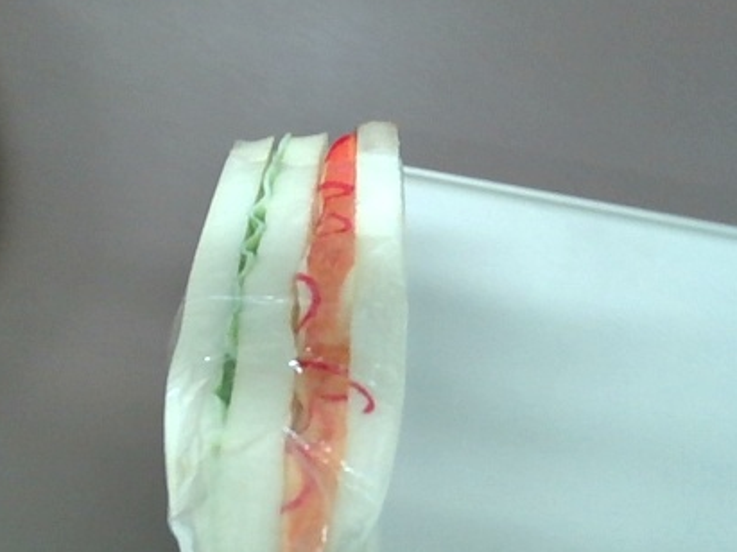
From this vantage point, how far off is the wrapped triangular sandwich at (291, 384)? roughly 13.3 centimeters
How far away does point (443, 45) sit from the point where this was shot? roughly 38.0 centimeters
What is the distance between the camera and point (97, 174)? roughly 38.5 centimeters
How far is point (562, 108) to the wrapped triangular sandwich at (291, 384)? roughly 30.2 centimeters
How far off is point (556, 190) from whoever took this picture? roughly 39.5 centimeters
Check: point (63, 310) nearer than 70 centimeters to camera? yes
